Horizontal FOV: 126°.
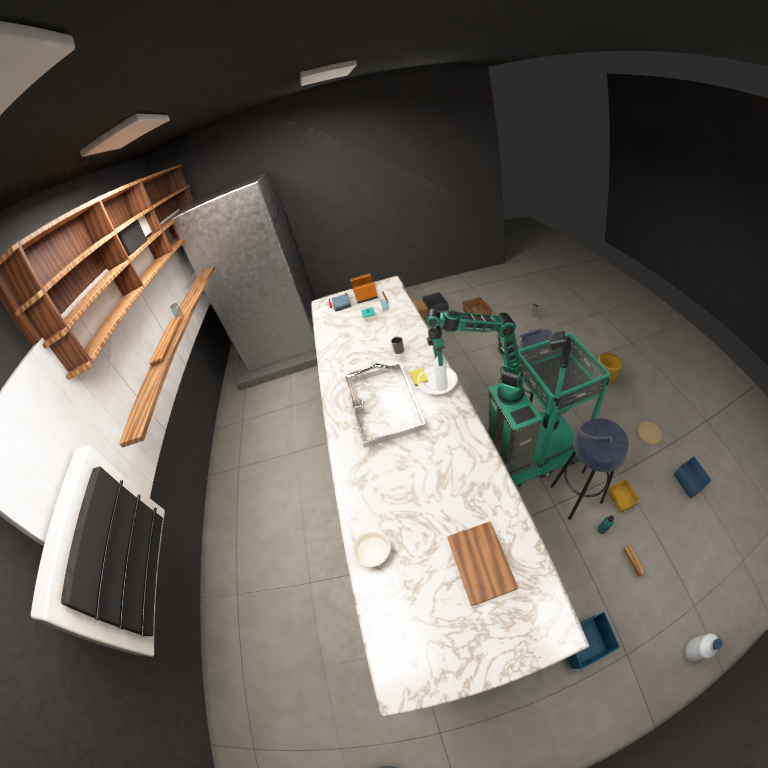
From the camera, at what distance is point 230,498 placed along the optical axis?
2.974 m

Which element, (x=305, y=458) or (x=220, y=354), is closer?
(x=305, y=458)

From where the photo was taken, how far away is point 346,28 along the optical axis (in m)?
1.073

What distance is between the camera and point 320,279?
4.676 meters

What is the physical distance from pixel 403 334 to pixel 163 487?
235.3 centimetres

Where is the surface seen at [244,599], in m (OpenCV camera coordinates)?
(-1.102, 1.702, 2.238)

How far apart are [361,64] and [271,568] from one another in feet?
14.148

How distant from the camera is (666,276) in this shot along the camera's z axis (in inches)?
159.00

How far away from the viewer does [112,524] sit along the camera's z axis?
1164 millimetres

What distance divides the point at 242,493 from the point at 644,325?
4961 mm

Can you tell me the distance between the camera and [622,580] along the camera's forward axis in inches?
69.75

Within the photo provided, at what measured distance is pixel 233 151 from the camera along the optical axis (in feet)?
10.649

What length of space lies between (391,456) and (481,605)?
935mm

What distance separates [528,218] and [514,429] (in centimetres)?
625.5

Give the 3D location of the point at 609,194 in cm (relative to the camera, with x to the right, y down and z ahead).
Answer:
(393.8, -331.0, 457.0)

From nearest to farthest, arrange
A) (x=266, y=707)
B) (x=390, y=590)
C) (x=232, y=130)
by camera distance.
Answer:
(x=390, y=590) < (x=266, y=707) < (x=232, y=130)

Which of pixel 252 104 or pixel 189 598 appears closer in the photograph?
pixel 189 598

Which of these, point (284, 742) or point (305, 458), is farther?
point (305, 458)

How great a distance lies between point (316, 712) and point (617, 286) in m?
5.887

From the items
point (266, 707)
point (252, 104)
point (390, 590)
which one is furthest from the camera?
point (252, 104)

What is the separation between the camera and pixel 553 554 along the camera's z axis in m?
2.077

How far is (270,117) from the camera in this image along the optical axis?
308.7 cm

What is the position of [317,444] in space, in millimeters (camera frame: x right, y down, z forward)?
(-636, 579, 3263)
